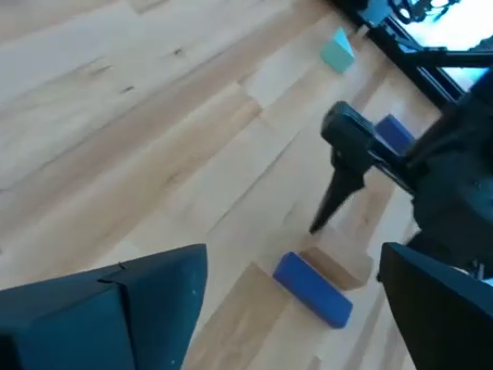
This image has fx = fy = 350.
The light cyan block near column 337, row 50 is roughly 4 cm across.
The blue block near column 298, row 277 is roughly 3 cm across.
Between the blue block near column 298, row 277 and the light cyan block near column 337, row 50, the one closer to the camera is the blue block.
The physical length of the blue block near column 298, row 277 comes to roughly 8 cm.
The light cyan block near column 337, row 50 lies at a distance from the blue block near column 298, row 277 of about 32 cm.
